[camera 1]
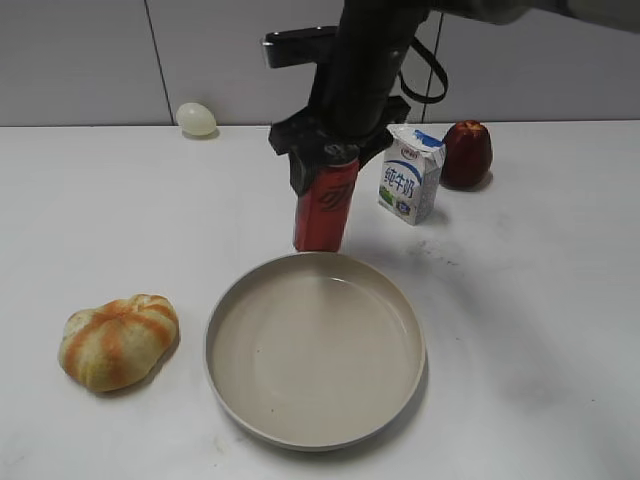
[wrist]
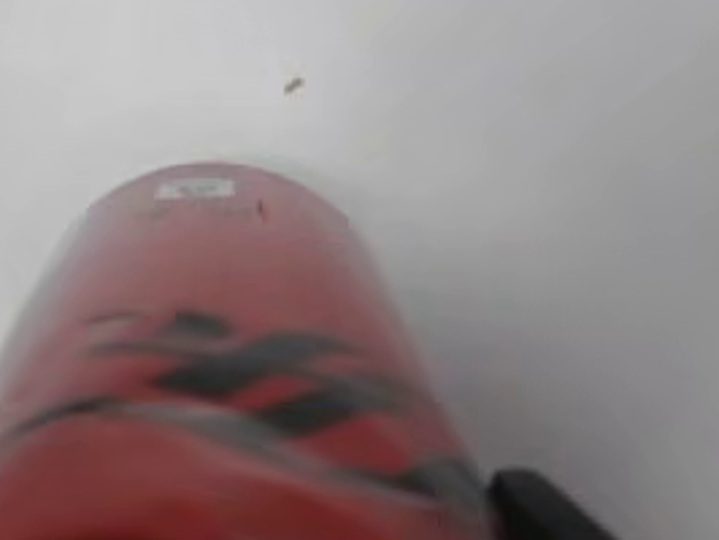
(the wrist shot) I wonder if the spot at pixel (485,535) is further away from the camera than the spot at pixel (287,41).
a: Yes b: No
b
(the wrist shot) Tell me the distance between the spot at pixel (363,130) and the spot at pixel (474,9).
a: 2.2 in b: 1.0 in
b
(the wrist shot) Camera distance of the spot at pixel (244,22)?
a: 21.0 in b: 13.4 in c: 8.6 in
c
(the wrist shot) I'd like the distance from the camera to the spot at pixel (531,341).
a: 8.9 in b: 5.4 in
a
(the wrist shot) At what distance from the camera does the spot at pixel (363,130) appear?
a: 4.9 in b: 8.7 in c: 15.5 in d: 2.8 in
b
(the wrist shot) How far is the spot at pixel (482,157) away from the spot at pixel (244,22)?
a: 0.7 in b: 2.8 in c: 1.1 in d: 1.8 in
d
